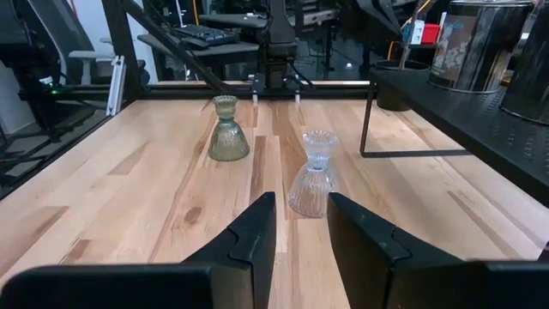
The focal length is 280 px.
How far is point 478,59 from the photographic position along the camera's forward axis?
0.302m

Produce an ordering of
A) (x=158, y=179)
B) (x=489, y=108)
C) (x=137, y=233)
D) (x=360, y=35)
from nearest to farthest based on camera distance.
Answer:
(x=489, y=108) → (x=137, y=233) → (x=360, y=35) → (x=158, y=179)

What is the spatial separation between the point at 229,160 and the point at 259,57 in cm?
35.7

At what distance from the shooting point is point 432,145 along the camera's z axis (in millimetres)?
502

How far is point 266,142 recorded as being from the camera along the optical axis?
0.510 metres

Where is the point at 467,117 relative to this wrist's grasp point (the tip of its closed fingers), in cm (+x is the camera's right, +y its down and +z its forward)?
(16.4, -5.4, 14.4)

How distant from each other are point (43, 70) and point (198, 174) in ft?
2.070

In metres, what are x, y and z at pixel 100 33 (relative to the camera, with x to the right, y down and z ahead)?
(-1.315, -0.906, 2.049)

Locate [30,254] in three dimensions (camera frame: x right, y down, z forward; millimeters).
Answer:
(-253, 101, 282)

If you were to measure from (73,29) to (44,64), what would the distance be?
130.4cm

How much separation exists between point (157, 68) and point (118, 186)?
8.842 ft

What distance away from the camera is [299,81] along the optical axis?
0.752m

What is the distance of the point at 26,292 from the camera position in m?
0.035

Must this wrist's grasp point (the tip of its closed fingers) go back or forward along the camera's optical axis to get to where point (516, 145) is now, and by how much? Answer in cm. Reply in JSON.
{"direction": "forward", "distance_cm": 9.3}

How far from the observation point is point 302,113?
645mm

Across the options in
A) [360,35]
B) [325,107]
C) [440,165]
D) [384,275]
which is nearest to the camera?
[384,275]

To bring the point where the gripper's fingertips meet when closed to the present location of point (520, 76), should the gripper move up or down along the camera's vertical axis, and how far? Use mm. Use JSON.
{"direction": "up", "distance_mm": 89}

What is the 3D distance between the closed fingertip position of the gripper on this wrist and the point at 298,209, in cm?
24.2

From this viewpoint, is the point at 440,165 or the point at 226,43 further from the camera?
the point at 226,43

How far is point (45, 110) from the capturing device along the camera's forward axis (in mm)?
720

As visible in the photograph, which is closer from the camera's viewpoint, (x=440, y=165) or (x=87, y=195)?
(x=87, y=195)

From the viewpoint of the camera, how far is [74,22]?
171.1 cm

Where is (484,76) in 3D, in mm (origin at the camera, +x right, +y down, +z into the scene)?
(229, -87, 305)

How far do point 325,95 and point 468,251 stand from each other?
536 millimetres

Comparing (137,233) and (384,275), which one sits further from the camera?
(137,233)

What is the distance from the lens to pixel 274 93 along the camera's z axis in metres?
0.718

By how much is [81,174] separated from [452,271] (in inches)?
19.22
